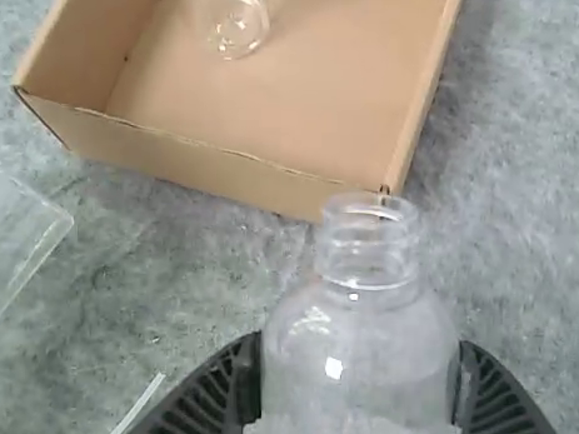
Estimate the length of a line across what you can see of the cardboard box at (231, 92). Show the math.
Real size ~ 16.2 cm
Edges: (16, 92), (433, 92)
Size in pixels = 433 - 16 = 417 px
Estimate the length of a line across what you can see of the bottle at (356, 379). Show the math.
Real size ~ 4.1 cm
Edges: (263, 377), (447, 382)
Size in pixels = sqrt((447 - 263)**2 + (382 - 377)**2) = 184 px
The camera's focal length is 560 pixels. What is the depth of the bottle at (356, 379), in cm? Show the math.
Depth = focal length * real size / size in pixels = 560 * 4.1 / 184 = 12.5 cm
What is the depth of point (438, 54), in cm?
22.6
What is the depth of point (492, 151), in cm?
27.0
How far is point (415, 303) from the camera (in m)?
0.131
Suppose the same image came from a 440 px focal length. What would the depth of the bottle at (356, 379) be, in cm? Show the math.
Depth = focal length * real size / size in pixels = 440 * 4.1 / 184 = 9.8 cm
